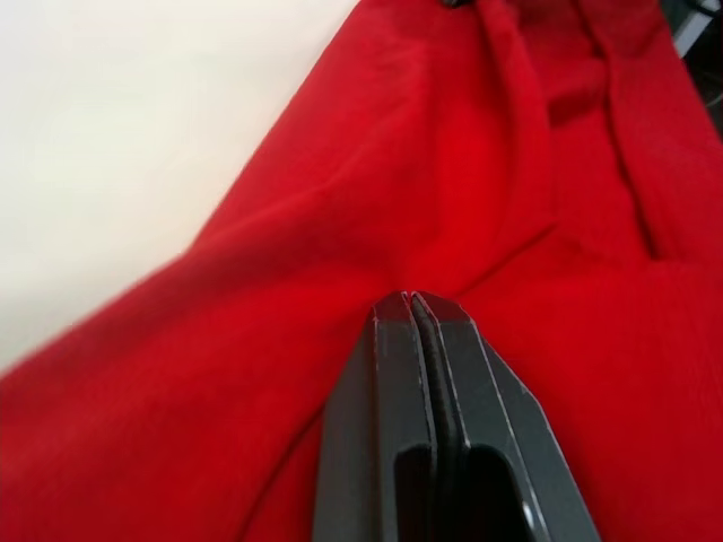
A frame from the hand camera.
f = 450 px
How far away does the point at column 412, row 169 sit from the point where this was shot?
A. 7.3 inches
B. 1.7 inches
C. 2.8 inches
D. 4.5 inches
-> D
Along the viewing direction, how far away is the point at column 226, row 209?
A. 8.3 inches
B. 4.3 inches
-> B
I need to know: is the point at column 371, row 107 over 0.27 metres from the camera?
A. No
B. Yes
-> A
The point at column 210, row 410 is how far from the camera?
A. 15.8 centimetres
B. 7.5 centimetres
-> B
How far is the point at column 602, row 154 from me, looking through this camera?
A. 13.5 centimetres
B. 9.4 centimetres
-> A
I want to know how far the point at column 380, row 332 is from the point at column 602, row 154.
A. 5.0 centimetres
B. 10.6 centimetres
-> B
